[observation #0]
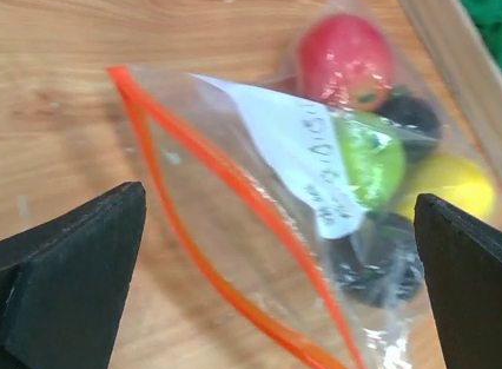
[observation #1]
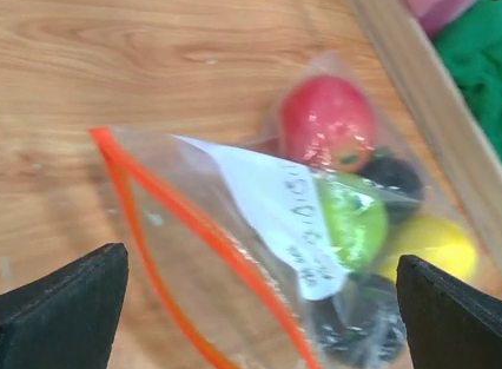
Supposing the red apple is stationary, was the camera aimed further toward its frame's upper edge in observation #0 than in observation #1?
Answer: no
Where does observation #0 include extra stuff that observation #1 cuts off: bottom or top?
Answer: bottom
